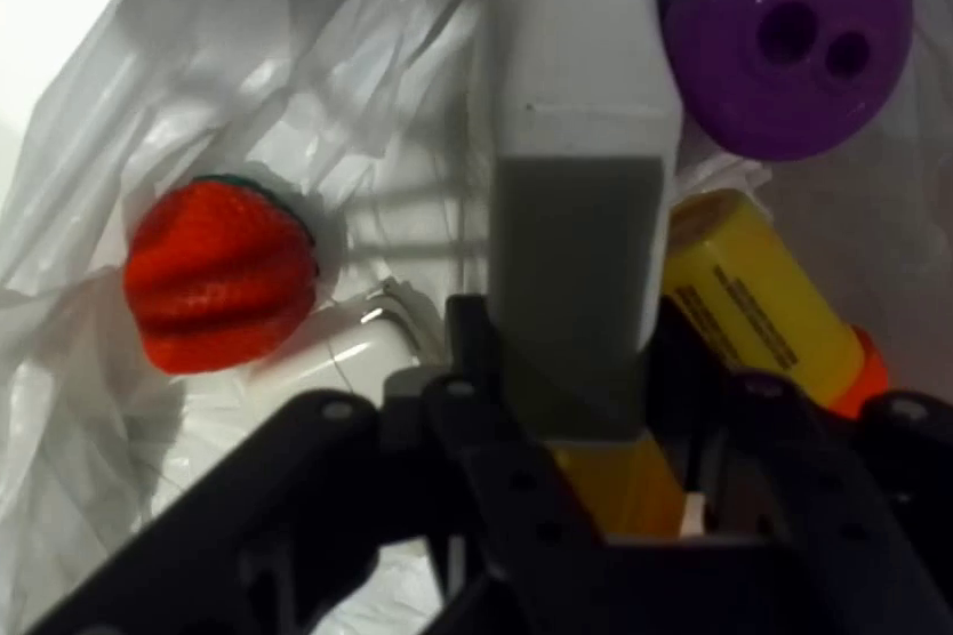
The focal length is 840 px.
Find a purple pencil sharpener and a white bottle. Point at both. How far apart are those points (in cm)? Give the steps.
Purple pencil sharpener: pixel (791, 65), depth: about 14.5 cm
White bottle: pixel (579, 82), depth: about 13.2 cm
Gap across the image: about 4.0 cm
Depth gap = 14.5 - 13.2 = 1.3 cm
Total distance = sqrt(gap across the image^2 + depth gap^2) = sqrt(4.0^2 + 1.3^2) = 4.2 cm
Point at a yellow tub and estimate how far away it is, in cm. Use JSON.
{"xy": [745, 305], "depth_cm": 18.1}
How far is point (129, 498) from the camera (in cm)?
24.2
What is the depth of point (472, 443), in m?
0.11
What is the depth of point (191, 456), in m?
0.24
